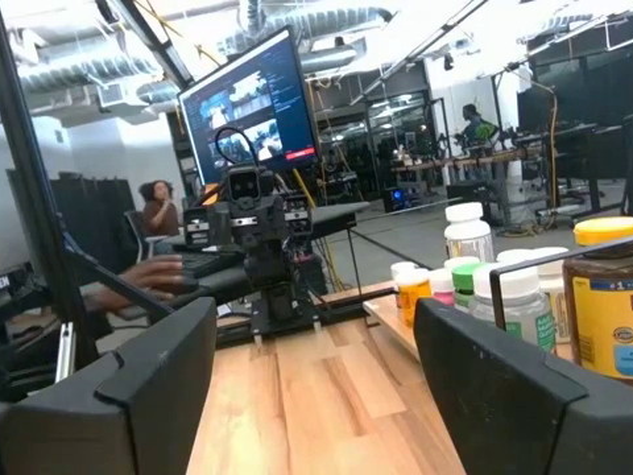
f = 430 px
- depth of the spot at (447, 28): 5231 mm
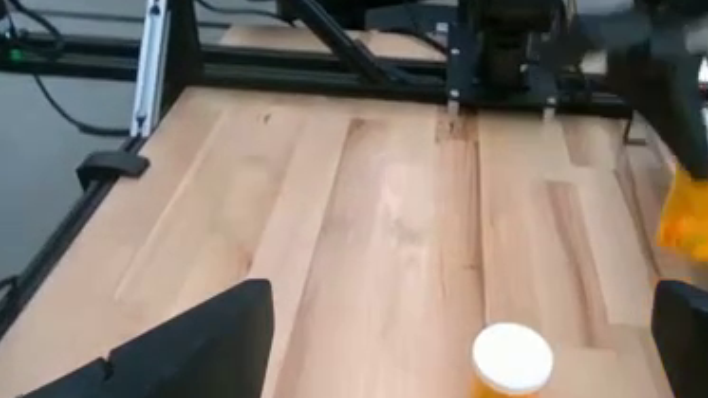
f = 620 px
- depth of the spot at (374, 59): 688 mm
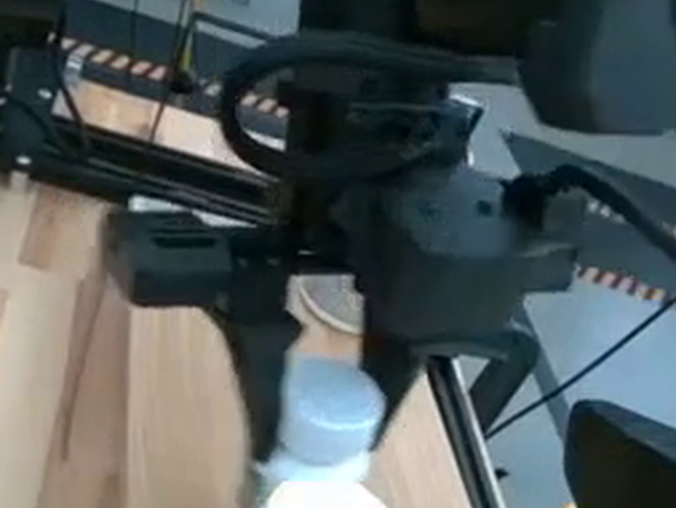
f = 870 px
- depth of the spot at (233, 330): 304 mm
